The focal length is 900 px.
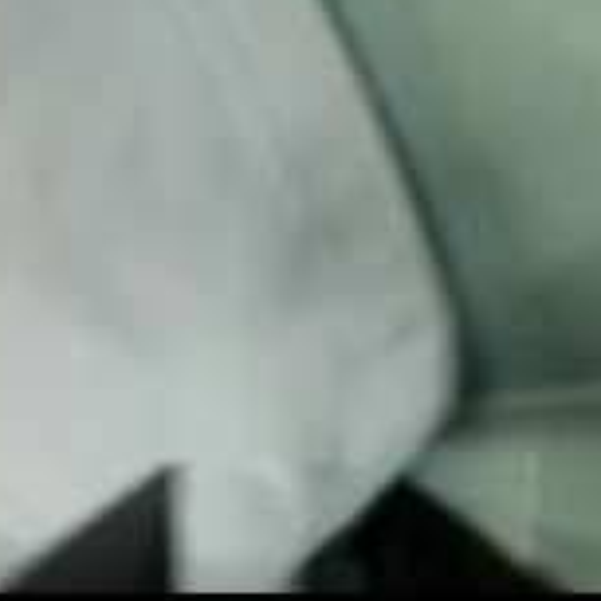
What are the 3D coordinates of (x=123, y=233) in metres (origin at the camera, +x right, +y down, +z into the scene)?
(-0.034, -0.013, 0.174)

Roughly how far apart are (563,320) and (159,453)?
0.102 meters

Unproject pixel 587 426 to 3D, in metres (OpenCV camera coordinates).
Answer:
(0.050, 0.022, 0.158)

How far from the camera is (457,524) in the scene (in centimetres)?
16.0

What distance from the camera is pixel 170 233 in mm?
169

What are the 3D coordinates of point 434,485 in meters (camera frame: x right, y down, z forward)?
(0.026, 0.037, 0.179)

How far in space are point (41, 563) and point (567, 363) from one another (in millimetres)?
91

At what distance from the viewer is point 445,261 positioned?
0.145 meters

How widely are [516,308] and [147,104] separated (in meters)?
0.070

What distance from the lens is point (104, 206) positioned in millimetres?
172

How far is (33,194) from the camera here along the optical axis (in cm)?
17.9

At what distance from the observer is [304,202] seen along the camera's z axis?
0.151 metres

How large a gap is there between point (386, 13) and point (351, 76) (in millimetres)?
10

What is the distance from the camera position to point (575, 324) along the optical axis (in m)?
0.146

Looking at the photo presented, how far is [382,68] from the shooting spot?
0.134m

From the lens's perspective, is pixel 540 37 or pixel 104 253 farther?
pixel 104 253

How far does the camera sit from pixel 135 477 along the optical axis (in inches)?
8.56

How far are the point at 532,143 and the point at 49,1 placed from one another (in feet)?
0.277

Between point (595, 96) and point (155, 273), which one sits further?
point (155, 273)

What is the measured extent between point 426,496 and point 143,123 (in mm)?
88

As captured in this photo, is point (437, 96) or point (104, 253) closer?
point (437, 96)
